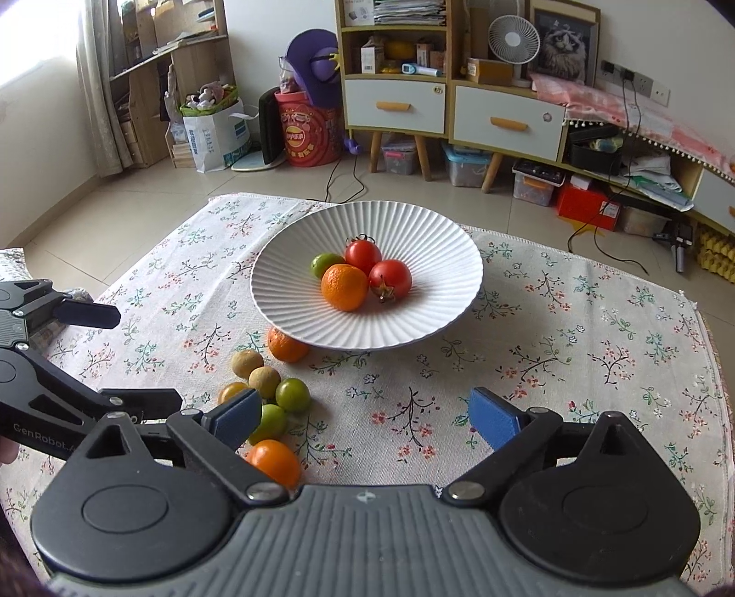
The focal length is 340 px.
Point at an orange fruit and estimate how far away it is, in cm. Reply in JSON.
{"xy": [343, 283], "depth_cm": 28.7}
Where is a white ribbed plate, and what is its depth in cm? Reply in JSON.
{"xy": [442, 260], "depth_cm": 32.1}
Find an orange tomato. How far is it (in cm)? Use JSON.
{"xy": [271, 457], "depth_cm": 20.0}
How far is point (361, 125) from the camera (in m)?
1.11
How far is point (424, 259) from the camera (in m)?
0.33
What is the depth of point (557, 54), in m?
0.81
